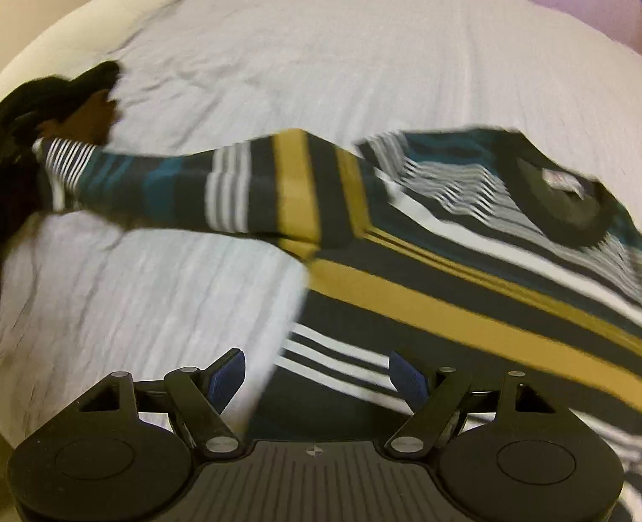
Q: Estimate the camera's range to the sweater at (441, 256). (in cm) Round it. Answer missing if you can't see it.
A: 25 centimeters.
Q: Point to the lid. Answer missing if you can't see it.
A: missing
